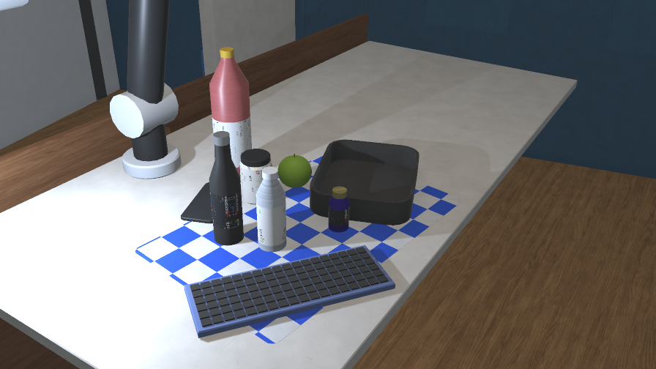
At what distance from the camera does the jar seen at x=252, y=172 appear?
=> Approx. 128.4 cm.
Is the spot at x=347, y=348 or the bottle seen at x=231, y=105 the nearer one?
=> The spot at x=347, y=348.
Compute the depth of the spot at x=181, y=88 in camera coordinates.
=> Approx. 166.6 cm.
what is distance of the spot at x=309, y=302 to the camera
=> Approx. 102.7 cm.
the spot at x=266, y=211 or the spot at x=637, y=302 nearer to camera
=> The spot at x=266, y=211.
i need the depth for the spot at x=286, y=297
=> Approx. 103.6 cm.
Tell me how far into the scene the spot at x=303, y=269 sits, measured from the camera.
=> Approx. 110.2 cm.
